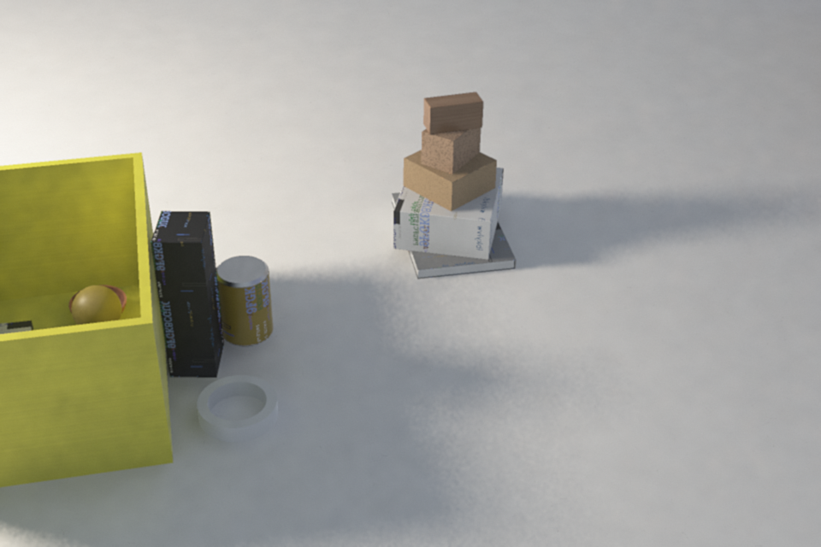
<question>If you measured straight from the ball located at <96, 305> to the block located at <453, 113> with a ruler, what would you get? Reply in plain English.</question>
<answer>~0.58 meters</answer>
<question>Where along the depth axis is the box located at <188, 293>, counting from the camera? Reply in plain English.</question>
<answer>I'd say 1.50 meters.</answer>
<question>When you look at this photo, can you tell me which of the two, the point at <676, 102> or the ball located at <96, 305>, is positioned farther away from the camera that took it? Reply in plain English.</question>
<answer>Farther: the point at <676, 102></answer>
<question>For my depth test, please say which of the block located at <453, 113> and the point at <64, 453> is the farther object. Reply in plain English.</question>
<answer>The block located at <453, 113> lies farther out.</answer>
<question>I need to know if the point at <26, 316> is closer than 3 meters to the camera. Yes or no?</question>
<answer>yes</answer>
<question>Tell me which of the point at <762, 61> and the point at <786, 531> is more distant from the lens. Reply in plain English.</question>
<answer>The point at <762, 61> is further away.</answer>
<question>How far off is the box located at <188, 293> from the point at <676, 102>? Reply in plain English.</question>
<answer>They're about 1.16 meters apart.</answer>
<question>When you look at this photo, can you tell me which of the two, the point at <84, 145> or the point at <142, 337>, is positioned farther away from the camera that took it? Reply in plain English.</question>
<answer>The point at <84, 145> is deeper.</answer>
